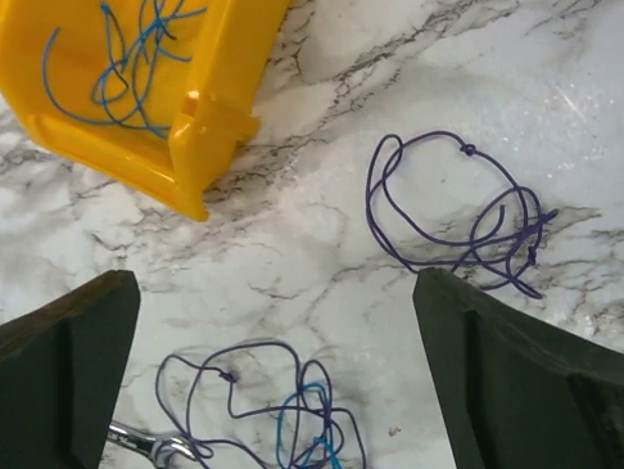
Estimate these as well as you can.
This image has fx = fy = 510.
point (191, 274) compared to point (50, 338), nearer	point (50, 338)
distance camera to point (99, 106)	0.29 m
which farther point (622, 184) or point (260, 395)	point (260, 395)
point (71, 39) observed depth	0.26 m
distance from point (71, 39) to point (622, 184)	0.29 m
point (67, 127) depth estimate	0.26 m
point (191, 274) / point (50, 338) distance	0.21 m
